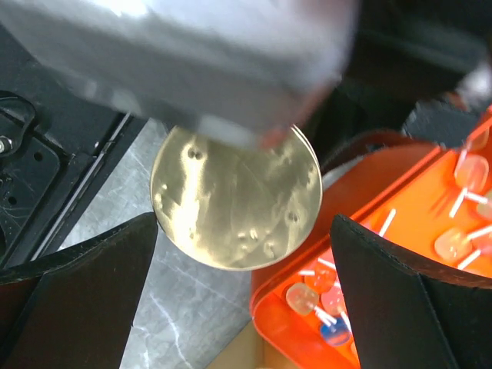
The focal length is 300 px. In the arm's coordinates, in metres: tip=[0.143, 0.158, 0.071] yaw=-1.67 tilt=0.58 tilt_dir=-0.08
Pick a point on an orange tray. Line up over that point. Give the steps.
Orange tray: pixel (409, 178)
Where the gripper would land: (241, 220)
Error right in the image ≈ 0.087 m
Error up in the image ≈ 0.018 m
Image right, in the arm's axes = (cos(yaw), sin(yaw)) = (cos(-1.67), sin(-1.67)) = (-0.099, -0.995)
Image up, in the arm's axes = (-sin(yaw), cos(yaw)) = (0.995, -0.099)
Move = error right × image right + error up × image up = 0.087 × (-0.099, -0.995) + 0.018 × (0.995, -0.099) = (0.009, -0.088) m
Goal = tip + move = (0.143, 0.158) + (0.009, -0.088) = (0.152, 0.070) m
Distance to move = √(0.009² + (-0.088)²) = 0.088 m
Already lined up (within 0.02 m)? 0.088 ≥ 0.02, so no
